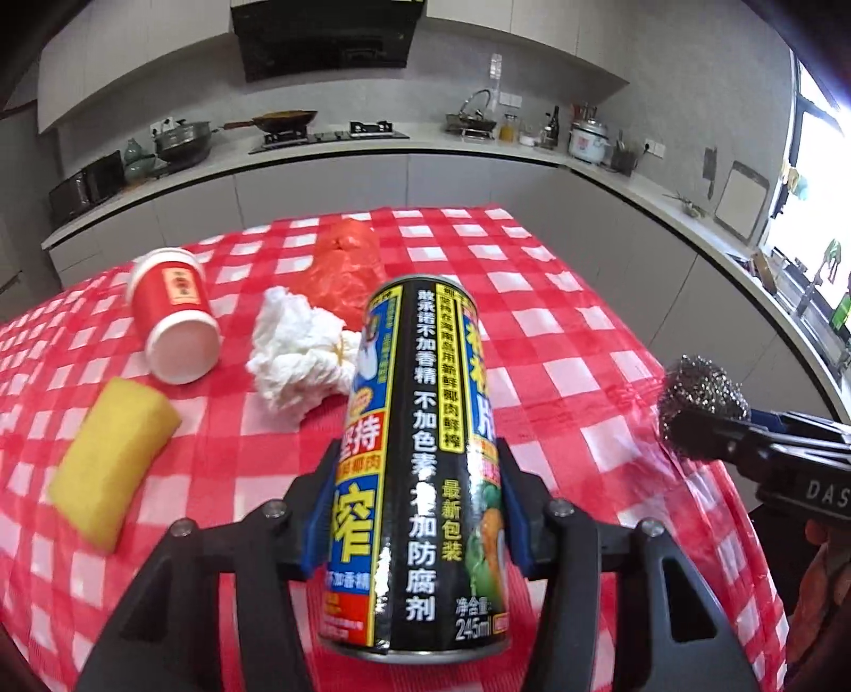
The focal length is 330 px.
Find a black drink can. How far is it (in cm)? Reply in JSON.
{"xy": [420, 426], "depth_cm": 8.9}
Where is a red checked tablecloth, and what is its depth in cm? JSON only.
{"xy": [559, 330], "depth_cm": 23.7}
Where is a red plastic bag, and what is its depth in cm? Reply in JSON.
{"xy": [349, 272], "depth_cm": 20.9}
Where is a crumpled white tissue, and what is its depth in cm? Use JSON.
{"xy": [298, 357], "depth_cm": 14.6}
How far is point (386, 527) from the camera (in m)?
0.07
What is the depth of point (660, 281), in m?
1.02
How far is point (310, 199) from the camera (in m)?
1.29
